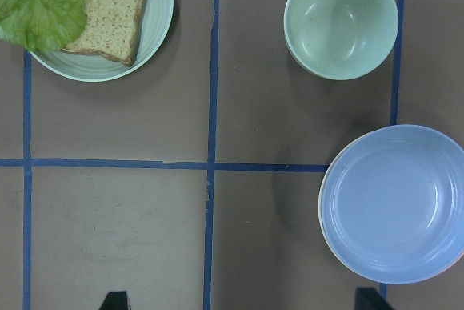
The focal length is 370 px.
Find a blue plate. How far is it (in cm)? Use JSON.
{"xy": [392, 201], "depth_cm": 49.3}
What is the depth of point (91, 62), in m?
0.47
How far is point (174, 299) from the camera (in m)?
0.50
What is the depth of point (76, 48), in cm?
45.4
